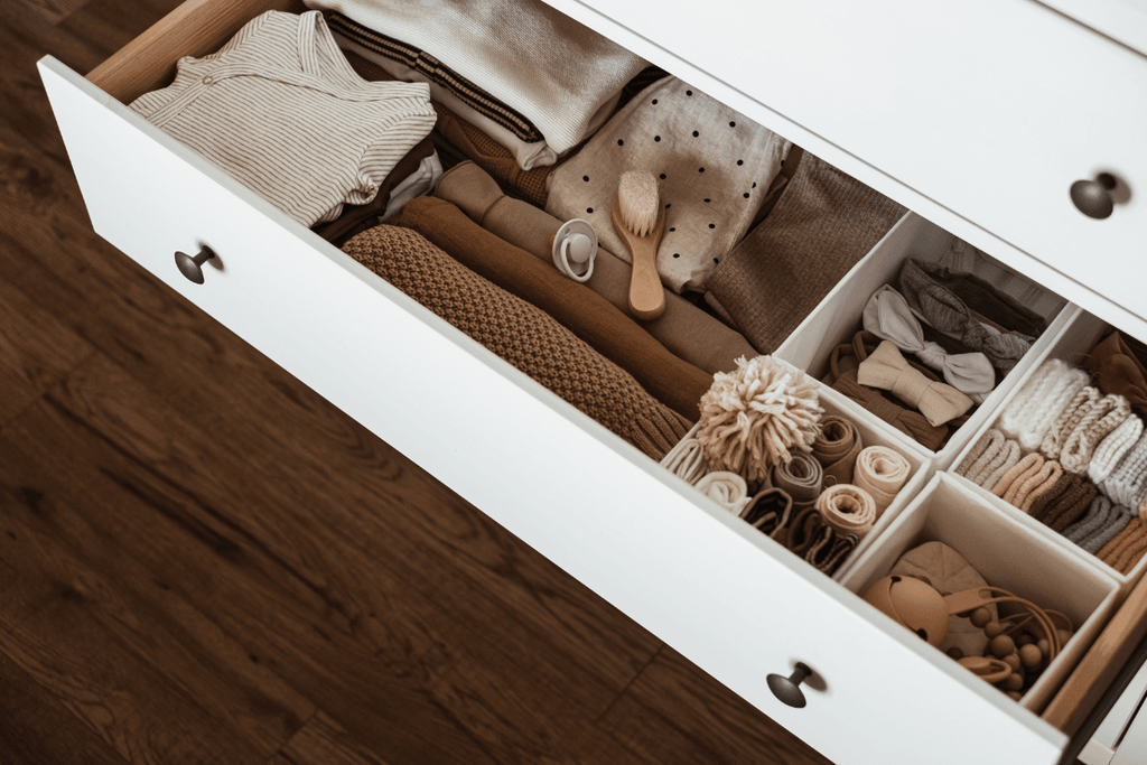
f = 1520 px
I need to know which is nearer the camera, the fabric storage bin at column 887, row 271 or the cream yarn tassel at column 757, row 418.
cream yarn tassel
Looking at the cream yarn tassel at column 757, row 418, how wide is it (cm)? Leave out the unit.
8.2
Edge to edge, how wide is the rolled cloth roll at column 519, row 336 (cm)? Leave out the unit.
7.6
Distance from the cream yarn tassel at column 757, row 418 to the fabric storage bin at column 887, row 271 (cm)? Leave out the unit.
21.5
How long is the rolled cloth roll at column 519, row 336, as best you can tell (cm)? Leave out the unit.
25.6
Depth reading at the wooden baby hairbrush at column 641, row 240 (cm)? Leave out the unit.
111.6
